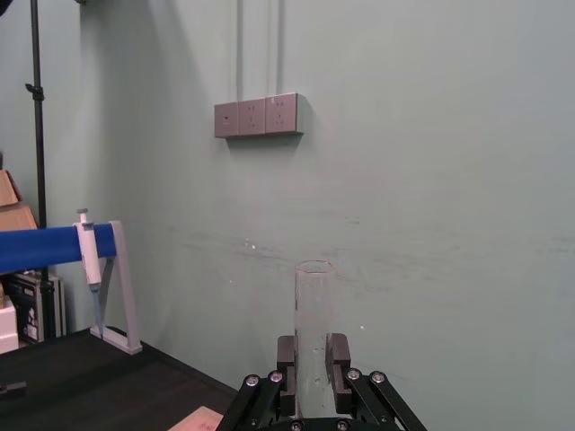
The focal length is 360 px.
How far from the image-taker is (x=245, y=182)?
3.122ft

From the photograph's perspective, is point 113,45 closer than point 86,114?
Yes

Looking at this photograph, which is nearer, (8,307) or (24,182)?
(8,307)

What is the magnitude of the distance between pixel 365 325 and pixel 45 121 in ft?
5.52

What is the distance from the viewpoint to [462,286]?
2.181ft

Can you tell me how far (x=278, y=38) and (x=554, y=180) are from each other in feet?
2.17

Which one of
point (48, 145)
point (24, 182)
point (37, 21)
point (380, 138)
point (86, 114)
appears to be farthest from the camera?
point (24, 182)

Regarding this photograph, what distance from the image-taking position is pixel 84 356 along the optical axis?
0.72 m

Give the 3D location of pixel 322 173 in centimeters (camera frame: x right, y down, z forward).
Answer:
(7.3, -10.9, 81.6)

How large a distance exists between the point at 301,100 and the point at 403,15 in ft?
0.89

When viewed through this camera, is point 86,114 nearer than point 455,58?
No

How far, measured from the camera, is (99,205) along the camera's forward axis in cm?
139.7

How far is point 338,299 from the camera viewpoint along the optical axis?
0.82m

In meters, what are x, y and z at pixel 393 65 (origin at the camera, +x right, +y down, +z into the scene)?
(0.205, -0.314, 0.708)

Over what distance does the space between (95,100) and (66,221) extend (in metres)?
0.57

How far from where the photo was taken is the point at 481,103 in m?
0.62

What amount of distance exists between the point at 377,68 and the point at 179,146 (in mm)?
645

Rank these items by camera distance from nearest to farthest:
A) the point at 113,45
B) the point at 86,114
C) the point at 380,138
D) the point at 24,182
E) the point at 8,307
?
the point at 380,138
the point at 113,45
the point at 86,114
the point at 8,307
the point at 24,182

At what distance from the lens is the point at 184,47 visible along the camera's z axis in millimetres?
1046

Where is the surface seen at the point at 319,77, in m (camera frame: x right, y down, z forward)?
(0.064, -0.327, 0.802)

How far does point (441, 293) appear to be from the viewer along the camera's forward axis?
68.7cm

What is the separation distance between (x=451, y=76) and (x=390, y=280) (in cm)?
41.3

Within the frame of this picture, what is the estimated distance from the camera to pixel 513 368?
2.053ft
